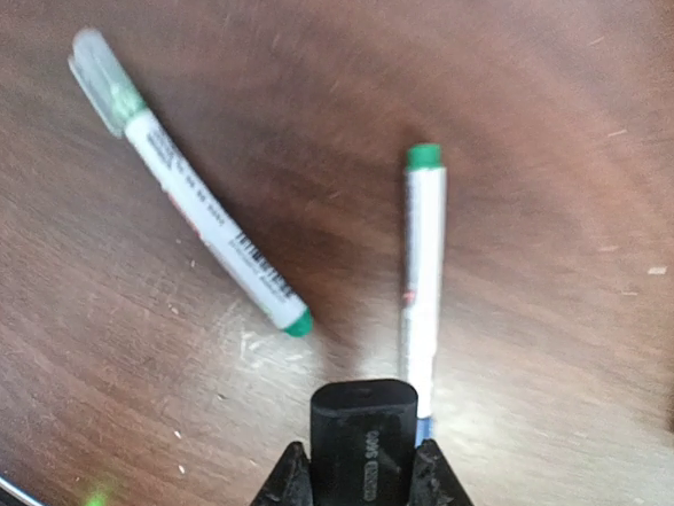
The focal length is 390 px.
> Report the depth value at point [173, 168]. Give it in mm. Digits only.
117
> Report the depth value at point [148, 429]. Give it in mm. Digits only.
148
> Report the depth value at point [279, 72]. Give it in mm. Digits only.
120
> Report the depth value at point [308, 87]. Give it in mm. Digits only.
122
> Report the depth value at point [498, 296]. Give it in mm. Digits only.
141
